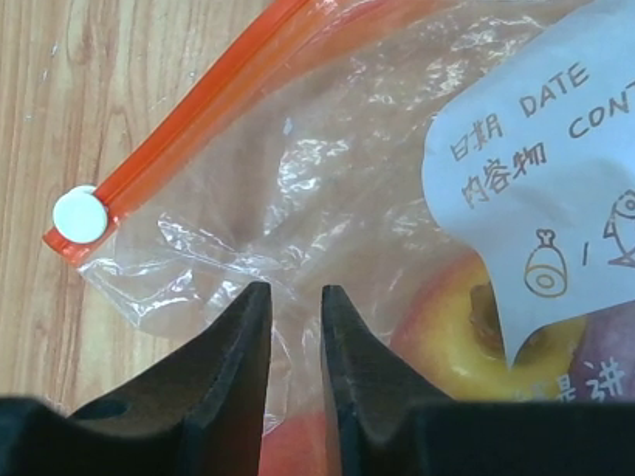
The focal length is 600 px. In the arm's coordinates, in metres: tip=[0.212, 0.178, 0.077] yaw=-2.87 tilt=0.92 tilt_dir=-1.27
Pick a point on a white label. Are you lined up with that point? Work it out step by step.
White label: pixel (632, 160)
Spot straight below the gripper: (307, 288)
Error right in the image ≈ 0.057 m
Error up in the image ≈ 0.027 m
Image right, in the arm's axes = (cos(yaw), sin(yaw)) = (cos(-2.87), sin(-2.87)) = (-0.963, -0.268)
Image up, in the arm's axes = (-sin(yaw), cos(yaw)) = (0.268, -0.963)
Move = error right · image right + error up · image up = 0.057 · (-0.963, -0.268) + 0.027 · (0.268, -0.963) = (-0.048, -0.041) m
Goal = tip + move = (0.212, 0.178) + (-0.048, -0.041) = (0.164, 0.137) m
Distance to move = √((-0.048)² + (-0.041)²) = 0.063 m
Lined up (within 0.02 m)? 0.063 ≥ 0.02, so no
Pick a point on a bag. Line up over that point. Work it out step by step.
Bag: pixel (536, 86)
Spot straight below the gripper: (307, 288)
Error right in the image ≈ 0.046 m
Error up in the image ≈ 0.042 m
Image right, in the arm's axes = (cos(yaw), sin(yaw)) = (cos(-2.87), sin(-2.87)) = (-0.963, -0.268)
Image up, in the arm's axes = (-sin(yaw), cos(yaw)) = (0.268, -0.963)
Move = error right · image right + error up · image up = 0.046 · (-0.963, -0.268) + 0.042 · (0.268, -0.963) = (-0.033, -0.053) m
Goal = tip + move = (0.212, 0.178) + (-0.033, -0.053) = (0.179, 0.125) m
Distance to move = √((-0.033)² + (-0.053)²) = 0.062 m
Lined up to begin with (within 0.02 m)? 0.062 ≥ 0.02, so no
